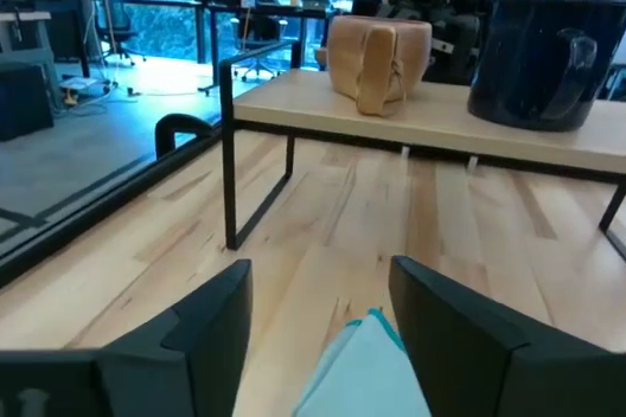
[request] How deep is the handle at (583, 47) relative to the fingertips, in the gripper's pointing direction, in centimeters?
[reply] 16.3
[request] To center the gripper on the handle at (583, 47), go left or right?
[reply] right
[request] How deep is the navy mug relative to the fingertips, in the gripper's pointing direction, in centimeters?
[reply] 18.2
[request] Horizontal and vertical move so the jaws point at the navy mug, in centimeters?
[reply] right by 17.1 / up by 7.8
